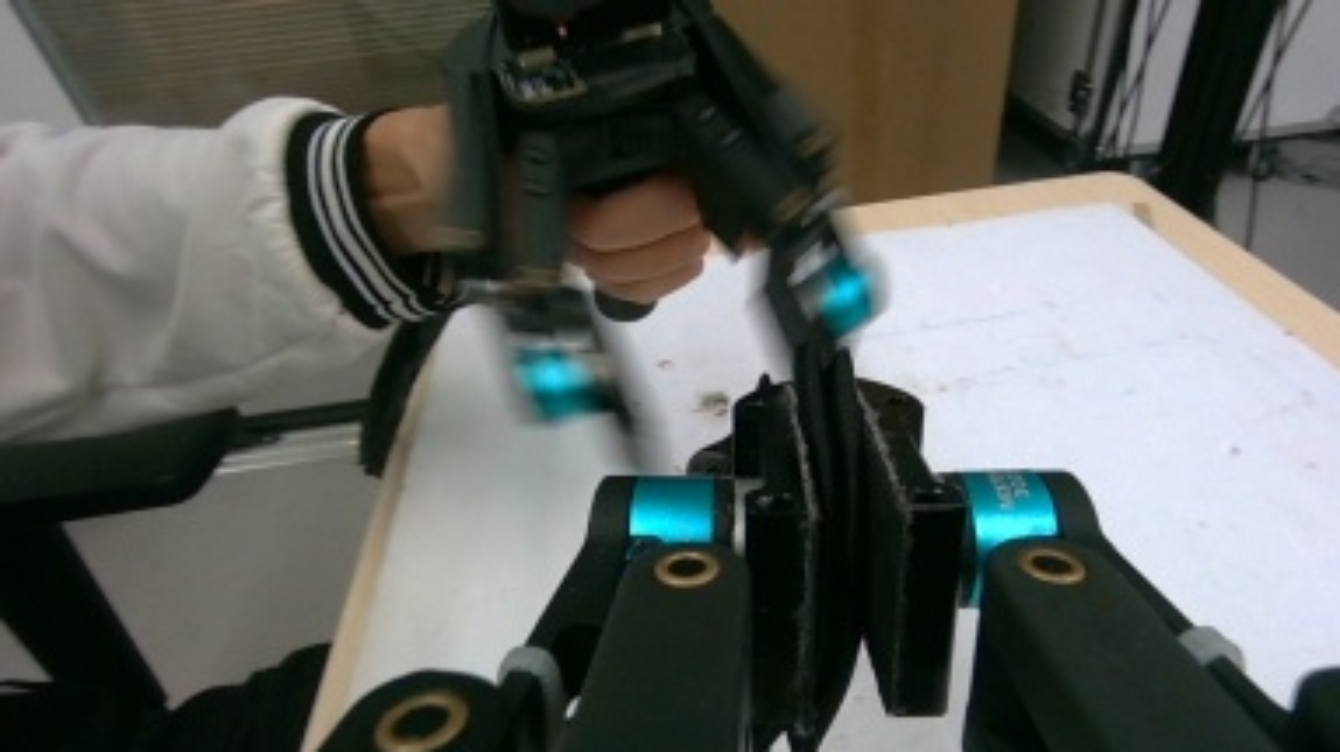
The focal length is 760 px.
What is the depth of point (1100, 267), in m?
0.512
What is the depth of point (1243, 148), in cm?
214.3
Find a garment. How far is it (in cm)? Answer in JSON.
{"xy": [204, 281], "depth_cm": 29.8}
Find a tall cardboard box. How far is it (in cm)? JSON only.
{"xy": [893, 64], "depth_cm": 179.3}
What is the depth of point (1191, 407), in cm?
39.5
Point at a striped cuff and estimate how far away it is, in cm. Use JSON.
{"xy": [390, 288], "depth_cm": 30.8}
